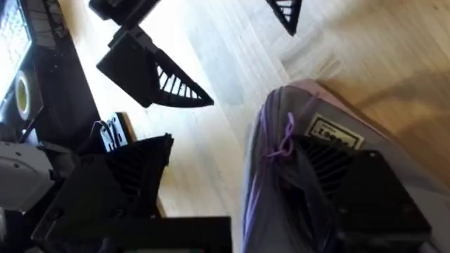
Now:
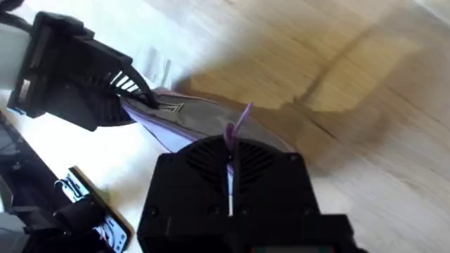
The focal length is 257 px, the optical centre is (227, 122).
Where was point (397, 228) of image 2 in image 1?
out of view
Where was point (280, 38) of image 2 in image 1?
out of view
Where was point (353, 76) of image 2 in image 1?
out of view
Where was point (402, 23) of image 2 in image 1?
out of view
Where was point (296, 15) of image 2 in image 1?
out of view
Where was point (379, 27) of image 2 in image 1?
out of view
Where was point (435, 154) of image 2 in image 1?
out of view
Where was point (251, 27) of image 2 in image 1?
out of view
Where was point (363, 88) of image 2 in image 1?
out of view
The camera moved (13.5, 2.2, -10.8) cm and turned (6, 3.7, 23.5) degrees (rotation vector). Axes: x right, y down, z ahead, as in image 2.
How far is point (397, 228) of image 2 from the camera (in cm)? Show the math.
Match in image 1: out of view, so can't triangulate
Estimated depth ≈ 25.5 cm
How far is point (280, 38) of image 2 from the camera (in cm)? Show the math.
Match in image 1: out of view, so can't triangulate
Estimated depth ≈ 26.5 cm
